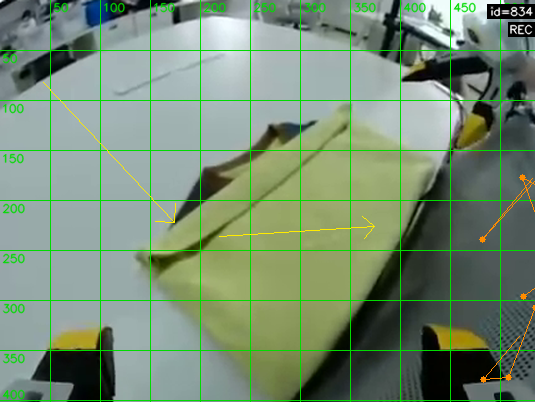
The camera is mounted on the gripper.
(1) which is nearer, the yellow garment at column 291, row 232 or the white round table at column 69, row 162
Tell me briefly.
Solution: The closer one is the yellow garment.
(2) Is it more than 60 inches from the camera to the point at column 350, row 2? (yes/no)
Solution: Yes.
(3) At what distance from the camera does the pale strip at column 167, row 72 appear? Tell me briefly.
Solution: The pale strip at column 167, row 72 sits about 21.0 inches away.
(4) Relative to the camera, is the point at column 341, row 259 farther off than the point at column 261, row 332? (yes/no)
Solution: Yes.
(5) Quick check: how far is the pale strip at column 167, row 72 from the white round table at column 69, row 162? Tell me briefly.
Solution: Approximately 12.9 inches.
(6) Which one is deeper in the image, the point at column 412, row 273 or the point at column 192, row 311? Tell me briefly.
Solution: It's the point at column 412, row 273.
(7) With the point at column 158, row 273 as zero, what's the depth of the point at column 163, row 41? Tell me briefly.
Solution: Roughly 21.6 inches.
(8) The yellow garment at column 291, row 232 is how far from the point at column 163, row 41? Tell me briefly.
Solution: Around 34.7 inches.
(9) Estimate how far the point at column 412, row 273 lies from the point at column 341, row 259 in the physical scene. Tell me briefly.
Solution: Looks like 3.3 inches.
